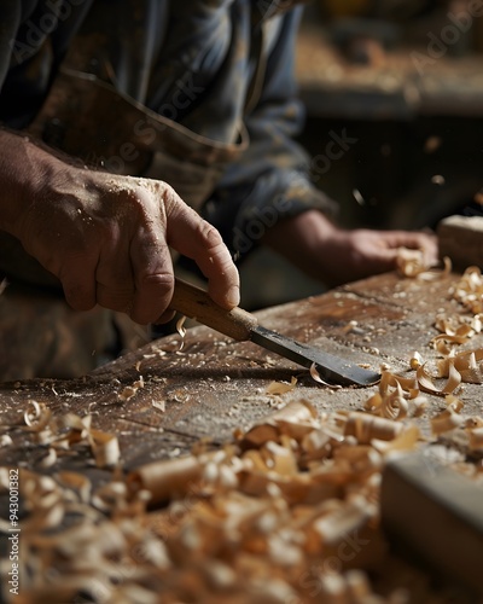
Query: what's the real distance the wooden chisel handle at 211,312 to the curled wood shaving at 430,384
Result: 18.9 cm
